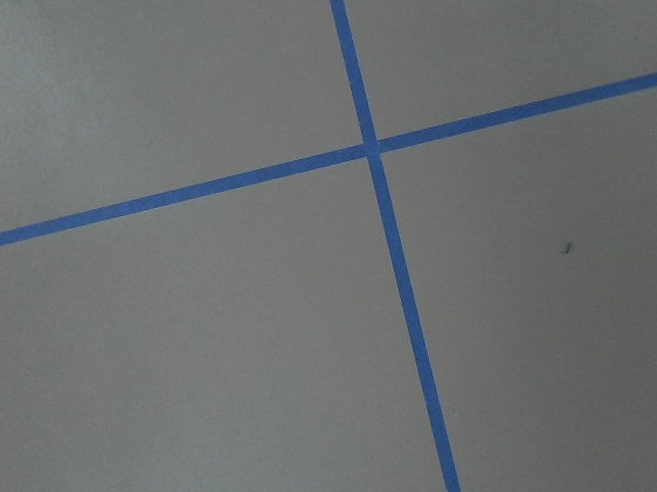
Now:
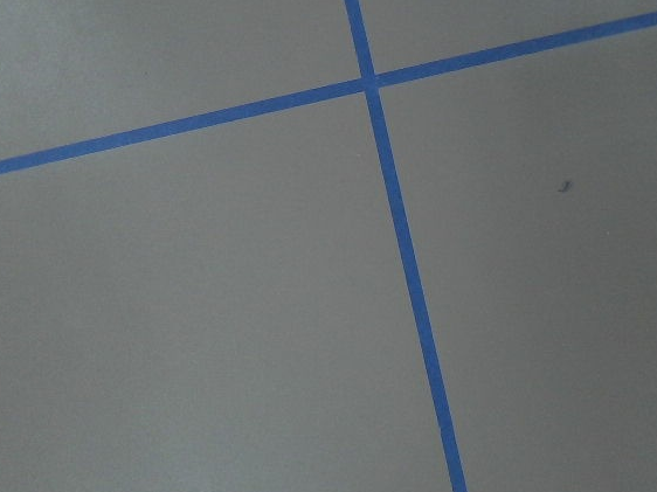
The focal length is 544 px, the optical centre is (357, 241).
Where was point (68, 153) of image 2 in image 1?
[77, 222]
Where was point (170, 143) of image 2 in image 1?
[177, 210]
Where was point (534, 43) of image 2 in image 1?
[534, 107]
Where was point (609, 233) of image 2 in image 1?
[611, 293]
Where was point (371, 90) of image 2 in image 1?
[373, 155]
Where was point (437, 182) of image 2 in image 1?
[441, 245]
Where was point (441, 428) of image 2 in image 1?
[448, 487]
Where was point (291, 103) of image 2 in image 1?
[295, 169]
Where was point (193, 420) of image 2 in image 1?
[204, 482]
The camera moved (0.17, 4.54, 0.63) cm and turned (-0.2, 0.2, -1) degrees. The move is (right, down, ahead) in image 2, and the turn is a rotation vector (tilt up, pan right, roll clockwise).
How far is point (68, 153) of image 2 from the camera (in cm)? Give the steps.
In image 1: (77, 222)
Lens distortion: small
Corrected for the turn = (77, 222) rotated by (0.2, -0.2, 1) degrees = (75, 215)
Shift in y = 215 - 153 = 62 px
Pixels from centre = 215 - 241 = -26 px
Depth = (focal length * move down - pixels from centre * move ahead) / shift = (544 * 4.54 - (-26) * 0.63) / 62 = (2469.76 - (-16.38)) / 62 = 2486.14 / 62 = 40.1 cm
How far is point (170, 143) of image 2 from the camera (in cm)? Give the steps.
In image 1: (177, 210)
Lens distortion: small
Corrected for the turn = (177, 210) rotated by (0.2, -0.2, 1) degrees = (175, 205)
Shift in y = 205 - 143 = 62 px
Pixels from centre = 205 - 241 = -36 px
Depth = (focal length * move down - pixels from centre * move ahead) / shift = (544 * 4.54 - (-36) * 0.63) / 62 = (2469.76 - (-22.68)) / 62 = 2492.44 / 62 = 40.2 cm
